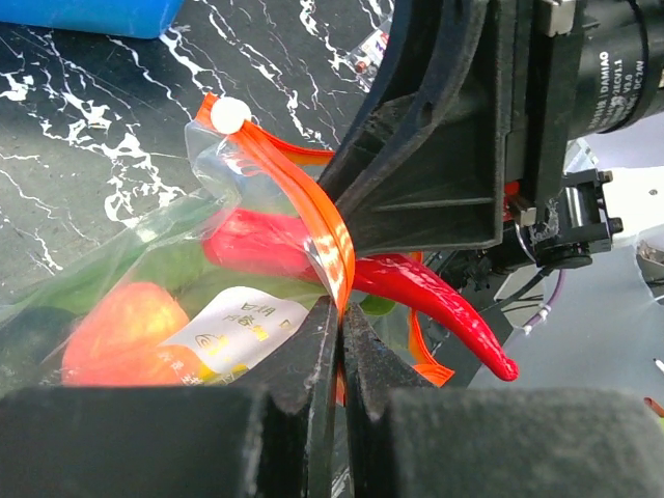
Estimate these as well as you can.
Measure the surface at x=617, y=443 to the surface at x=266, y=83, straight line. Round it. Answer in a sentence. Going straight from the surface at x=617, y=443 to the surface at x=266, y=83 covers 18 inches.
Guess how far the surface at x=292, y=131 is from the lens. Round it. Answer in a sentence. The photo places the surface at x=292, y=131 at a depth of 17 inches.
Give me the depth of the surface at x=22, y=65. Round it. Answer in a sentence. The camera's distance to the surface at x=22, y=65 comes out to 13 inches.
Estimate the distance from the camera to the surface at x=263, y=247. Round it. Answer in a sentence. In this image, the depth of the surface at x=263, y=247 is roughly 6 inches.
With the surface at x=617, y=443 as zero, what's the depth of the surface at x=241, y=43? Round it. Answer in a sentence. The range offset of the surface at x=241, y=43 beyond the surface at x=617, y=443 is 16 inches.
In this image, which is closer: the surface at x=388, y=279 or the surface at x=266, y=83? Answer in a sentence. Out of the surface at x=388, y=279 and the surface at x=266, y=83, closest to the camera is the surface at x=388, y=279.
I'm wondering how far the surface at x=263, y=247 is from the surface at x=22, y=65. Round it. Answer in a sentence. distance from the surface at x=22, y=65 to the surface at x=263, y=247 is roughly 12 inches
